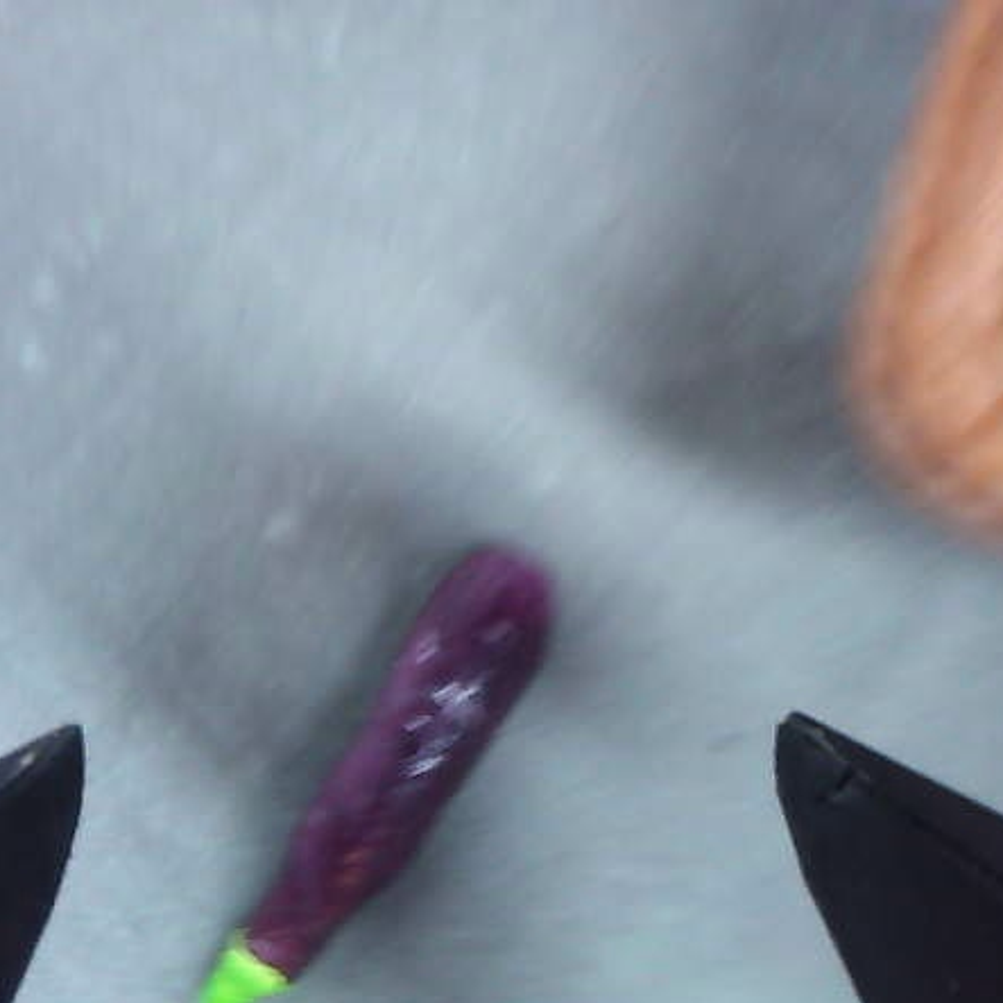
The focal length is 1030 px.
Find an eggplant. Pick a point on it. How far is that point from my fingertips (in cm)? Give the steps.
Where the fingertips would meet: pixel (432, 753), depth ≈ 13.3 cm
Eggplant: pixel (474, 646), depth ≈ 32.3 cm
Ahead = object depth - fingertip depth = 32.3 - 13.3 = 19.0 cm
Right of the fingertips ≈ 1.3 cm
Down from the fingertips ≈ 0.5 cm
Total distance = √(ahead² + right² + down²) = √(19.0² + 1.3² + 0.5²) = 19.1 cm
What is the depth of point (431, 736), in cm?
31.7
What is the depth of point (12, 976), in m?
0.102
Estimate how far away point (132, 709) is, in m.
0.378
